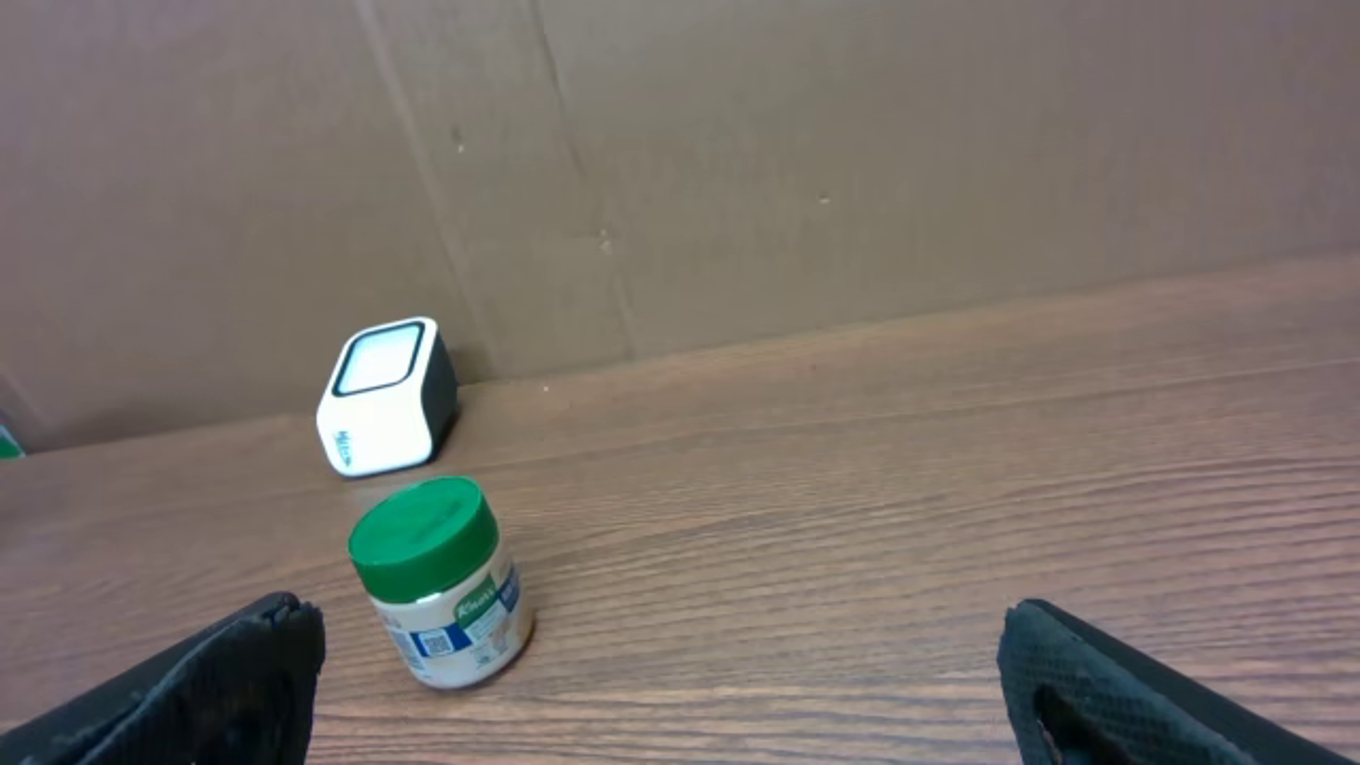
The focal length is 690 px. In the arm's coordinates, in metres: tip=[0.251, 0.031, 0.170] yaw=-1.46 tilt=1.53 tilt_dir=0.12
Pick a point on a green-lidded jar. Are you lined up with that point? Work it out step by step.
Green-lidded jar: at (432, 562)
Where the gripper would land if lowered vertically: below the image
Error right in the image: about -0.135 m
Error up in the image: about 0.165 m
Image right, in the arm's axes = (cos(yaw), sin(yaw)) = (cos(-1.46), sin(-1.46)) = (0.111, -0.994)
Image up, in the arm's axes = (-sin(yaw), cos(yaw)) = (0.994, 0.111)
Move = error right * image right + error up * image up = -0.135 * (0.111, -0.994) + 0.165 * (0.994, 0.111) = (0.149, 0.153) m
Target = tip + move = (0.251, 0.031) + (0.149, 0.153) = (0.400, 0.184) m
Length of the move = sqrt(0.149^2 + 0.153^2) = 0.214 m
Lined up (within 0.02 m)? 0.214 >= 0.02, so no
